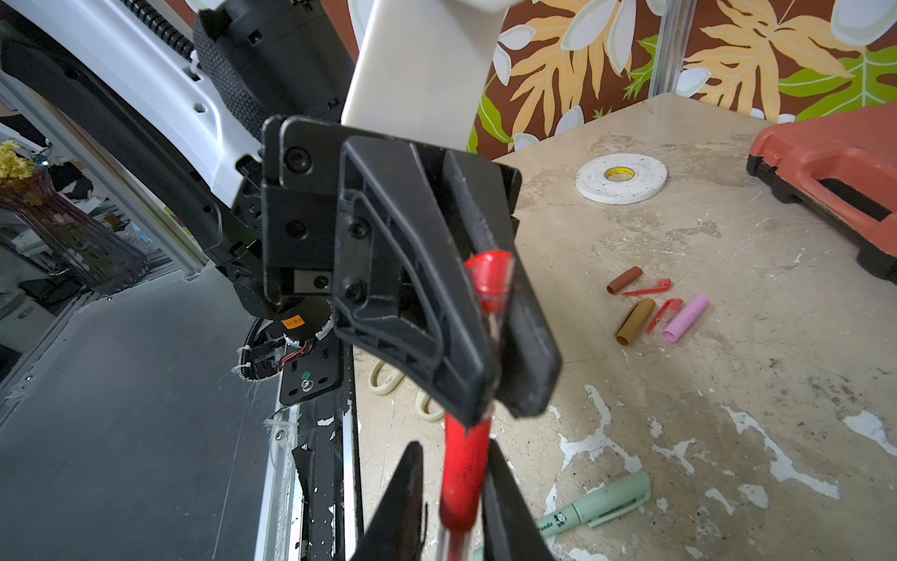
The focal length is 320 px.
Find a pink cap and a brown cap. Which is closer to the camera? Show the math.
Pink cap: pixel (696, 306), depth ≈ 30.1 cm
Brown cap: pixel (633, 273), depth ≈ 35.2 cm
Depths: 30.1 < 35.2
Closer: pink cap
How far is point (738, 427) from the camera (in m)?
0.243
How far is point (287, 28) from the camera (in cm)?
14.6
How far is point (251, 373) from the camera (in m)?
0.399
